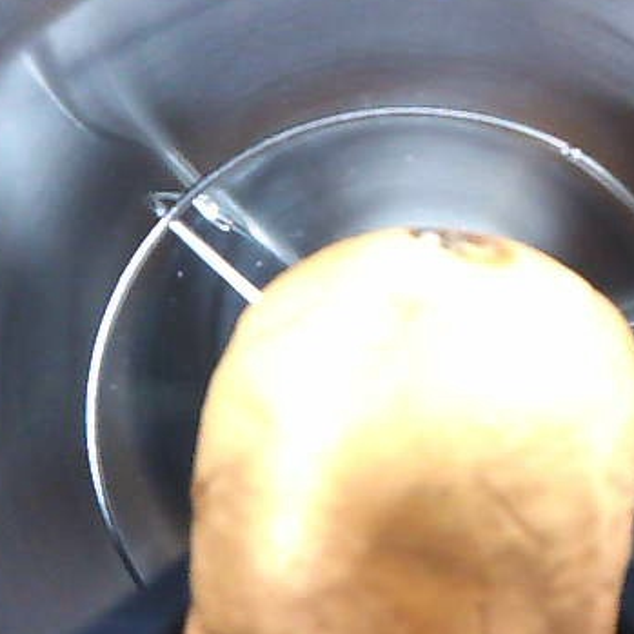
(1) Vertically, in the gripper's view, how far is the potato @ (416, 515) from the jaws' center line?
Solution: 3.2 cm up
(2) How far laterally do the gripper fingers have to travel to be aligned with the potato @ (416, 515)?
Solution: 0.1 cm right
